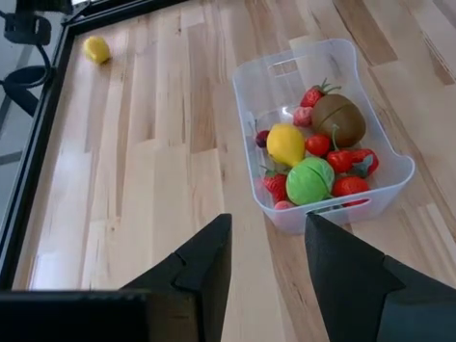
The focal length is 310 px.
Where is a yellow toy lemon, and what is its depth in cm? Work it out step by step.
Location: (96, 48)
Edges: (90, 36), (103, 64)
Apparent size = √((103 - 90)² + (64 - 36)²) = 31 px
True size ≈ 5.1 cm
Distance = focal length × true size / apparent size = 310 × 5.1 / 31 = 51.0 cm
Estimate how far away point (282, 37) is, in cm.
48.8
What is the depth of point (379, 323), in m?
0.06
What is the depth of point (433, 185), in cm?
32.3
